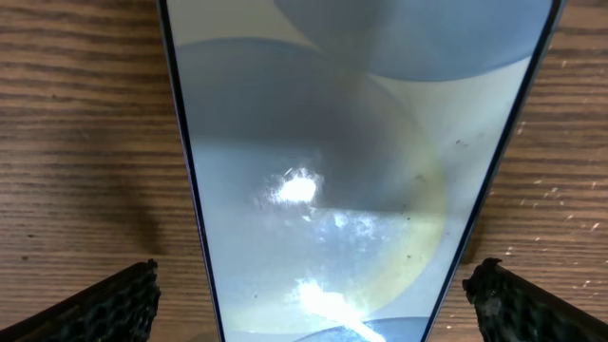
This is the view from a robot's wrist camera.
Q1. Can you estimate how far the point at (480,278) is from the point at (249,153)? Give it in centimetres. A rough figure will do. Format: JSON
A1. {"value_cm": 8}

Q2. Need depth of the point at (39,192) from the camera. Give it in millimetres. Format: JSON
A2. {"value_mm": 93}

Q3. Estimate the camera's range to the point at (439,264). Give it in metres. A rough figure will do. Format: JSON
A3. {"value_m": 0.10}

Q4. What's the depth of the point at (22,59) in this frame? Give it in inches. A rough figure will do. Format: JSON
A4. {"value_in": 3}

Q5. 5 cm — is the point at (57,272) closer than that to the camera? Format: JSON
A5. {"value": false}

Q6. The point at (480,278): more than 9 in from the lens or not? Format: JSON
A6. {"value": false}

